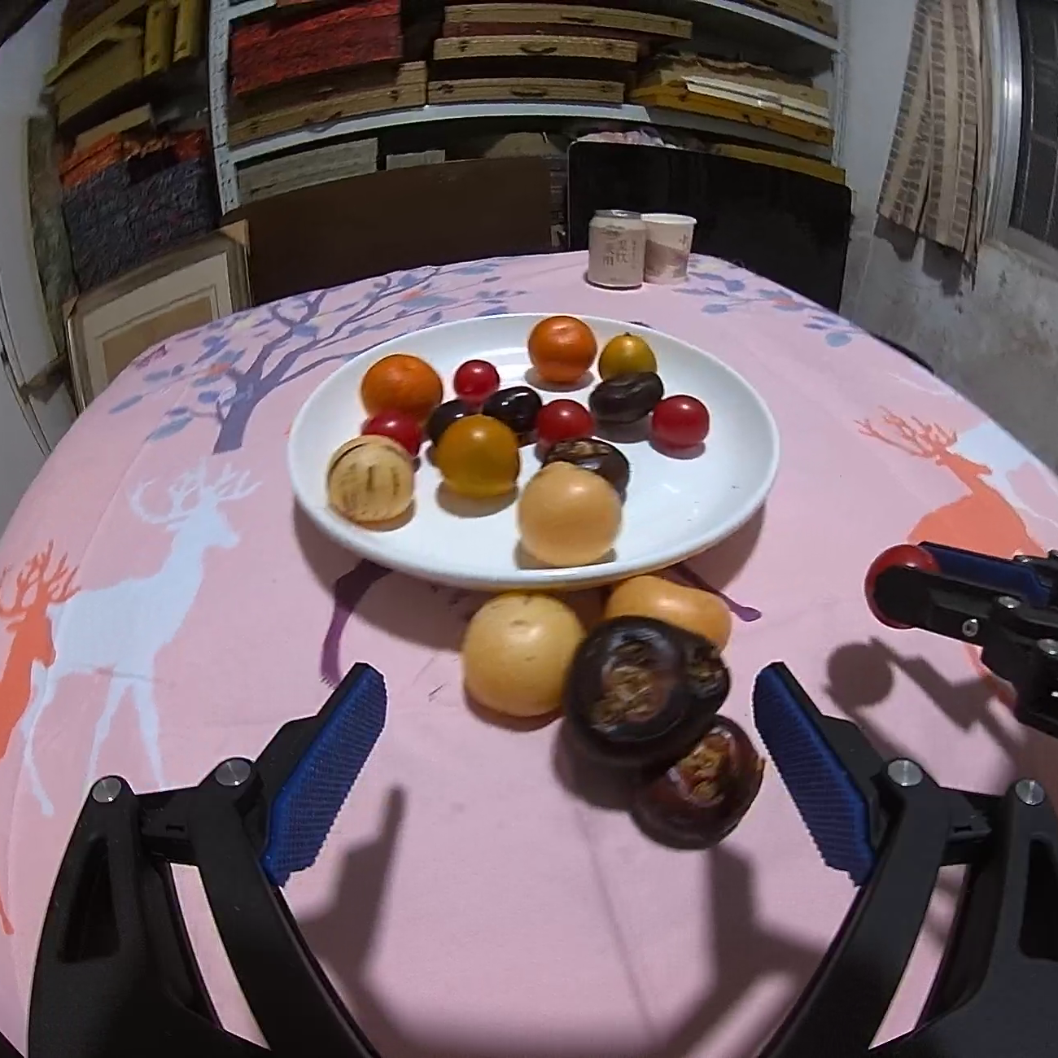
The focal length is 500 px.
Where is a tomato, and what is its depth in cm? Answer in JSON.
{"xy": [681, 420], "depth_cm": 25.6}
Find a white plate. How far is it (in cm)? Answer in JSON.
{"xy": [681, 504], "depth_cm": 23.6}
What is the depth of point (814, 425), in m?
0.316
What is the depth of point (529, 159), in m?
1.060
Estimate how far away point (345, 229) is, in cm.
103.4
